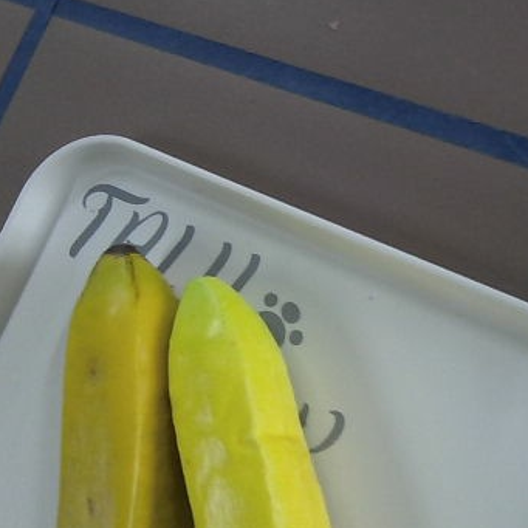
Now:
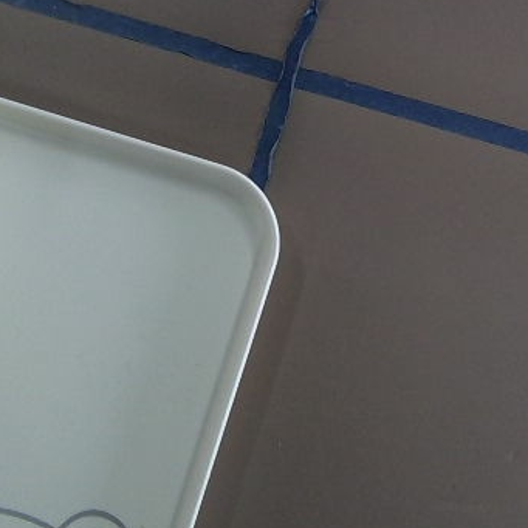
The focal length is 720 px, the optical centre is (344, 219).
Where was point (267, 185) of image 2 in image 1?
out of view
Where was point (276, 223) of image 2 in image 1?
out of view
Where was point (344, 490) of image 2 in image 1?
out of view
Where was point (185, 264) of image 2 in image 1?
out of view
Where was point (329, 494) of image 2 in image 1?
out of view
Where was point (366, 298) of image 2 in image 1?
out of view
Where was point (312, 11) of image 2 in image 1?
out of view
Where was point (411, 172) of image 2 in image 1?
out of view
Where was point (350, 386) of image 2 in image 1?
out of view
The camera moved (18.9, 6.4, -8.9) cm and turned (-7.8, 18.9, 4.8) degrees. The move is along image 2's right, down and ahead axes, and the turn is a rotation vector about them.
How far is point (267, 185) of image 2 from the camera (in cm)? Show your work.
Same point in image 1: out of view, so can't triangulate
Estimated depth ≈ 32.2 cm
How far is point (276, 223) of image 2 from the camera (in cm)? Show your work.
Same point in image 1: out of view, so can't triangulate
Estimated depth ≈ 31.1 cm
